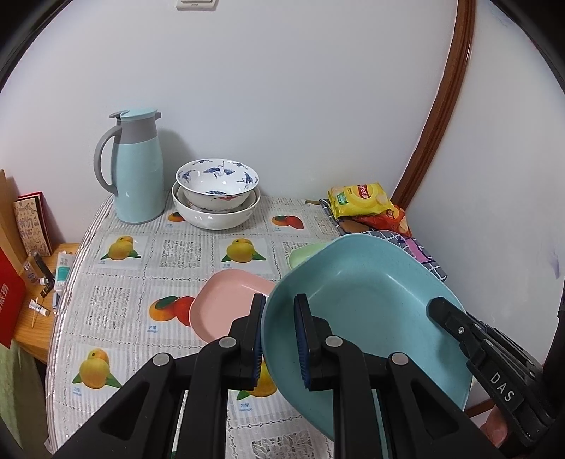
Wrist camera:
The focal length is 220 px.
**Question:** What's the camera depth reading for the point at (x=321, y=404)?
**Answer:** About 9.4 centimetres

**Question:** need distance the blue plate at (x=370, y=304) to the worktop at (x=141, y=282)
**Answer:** About 34.1 centimetres

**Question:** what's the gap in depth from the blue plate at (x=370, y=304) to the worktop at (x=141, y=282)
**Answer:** About 16.1 centimetres

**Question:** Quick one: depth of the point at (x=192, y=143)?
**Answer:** About 45.9 centimetres

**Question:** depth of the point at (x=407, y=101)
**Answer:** About 49.3 centimetres

